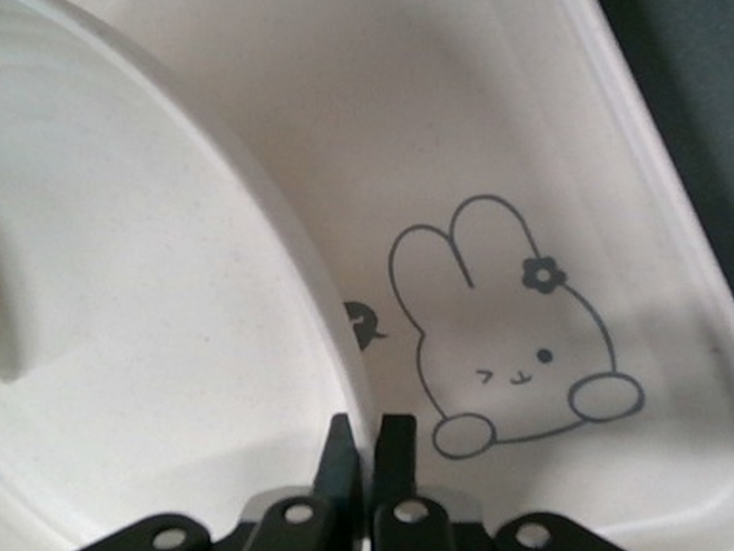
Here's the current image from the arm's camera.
point (650,87) depth estimate (cm) = 15.6
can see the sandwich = N
pixel of the plate = (155,379)
tray position in the image = (593,129)
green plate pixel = green plate not visible
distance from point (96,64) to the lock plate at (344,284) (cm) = no lock plate visible
point (127,437) distance to camera (cm) = 20.8
